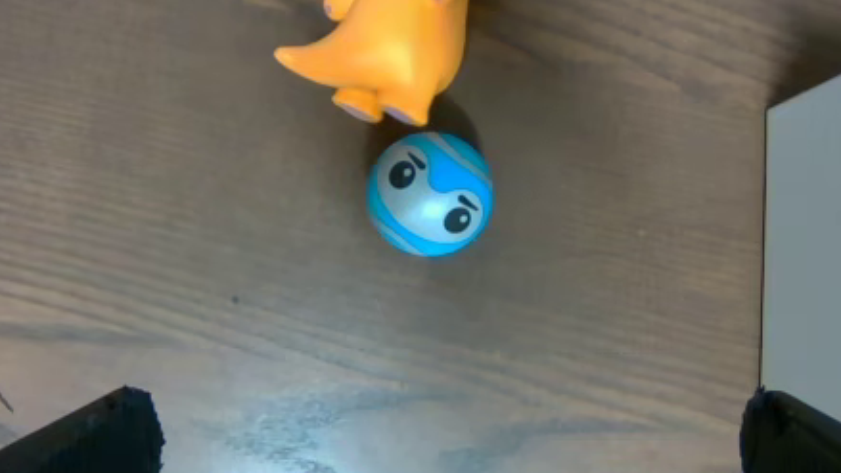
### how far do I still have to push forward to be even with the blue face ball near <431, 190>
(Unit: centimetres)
17.1

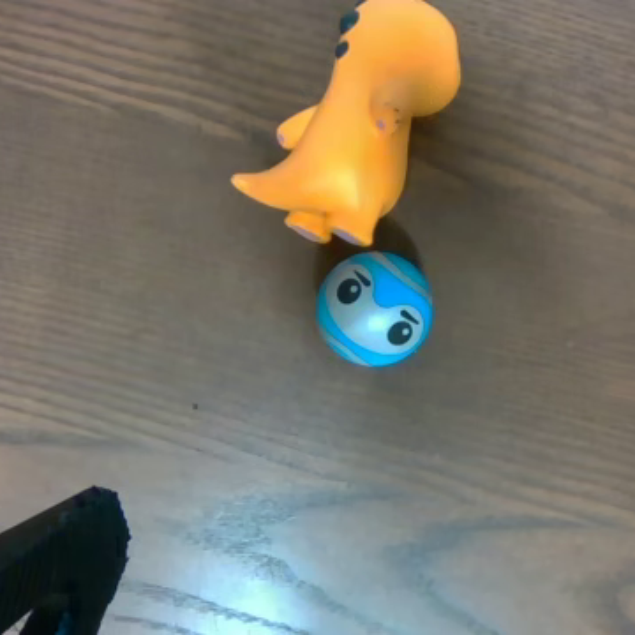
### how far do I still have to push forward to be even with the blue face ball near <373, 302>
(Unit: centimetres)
17.2

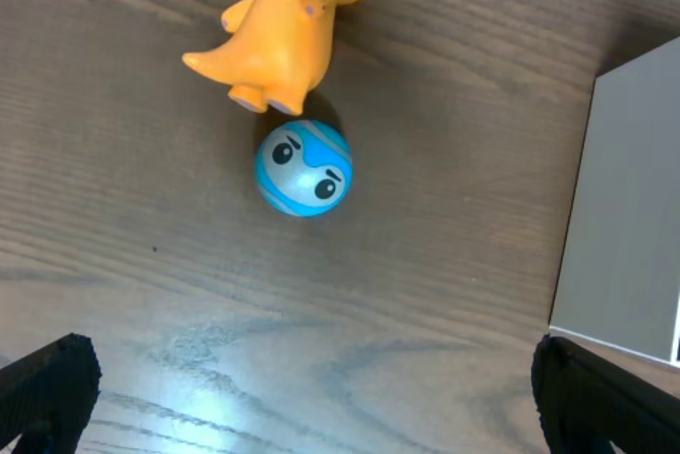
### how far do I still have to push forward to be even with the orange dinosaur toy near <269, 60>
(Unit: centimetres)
19.9

